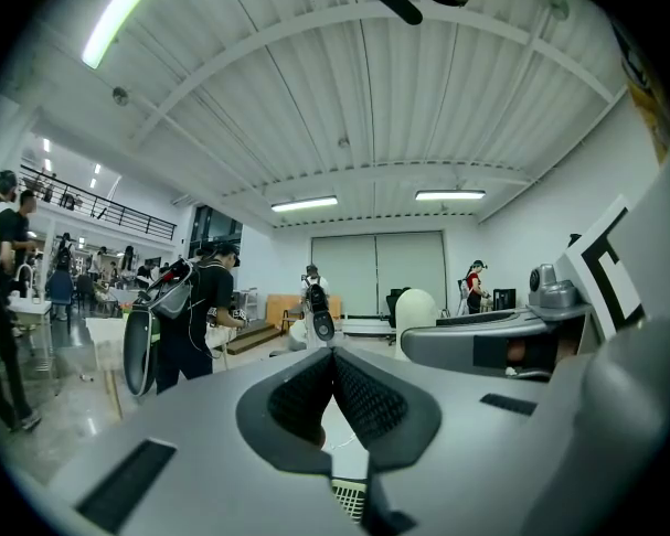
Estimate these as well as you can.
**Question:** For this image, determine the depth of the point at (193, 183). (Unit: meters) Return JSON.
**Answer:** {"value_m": 2.29}

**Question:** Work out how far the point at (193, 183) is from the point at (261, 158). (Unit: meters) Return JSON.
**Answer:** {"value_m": 1.45}

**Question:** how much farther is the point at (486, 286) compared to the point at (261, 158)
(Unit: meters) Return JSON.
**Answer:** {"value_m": 1.49}

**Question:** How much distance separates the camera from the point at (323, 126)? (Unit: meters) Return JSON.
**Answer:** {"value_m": 1.69}

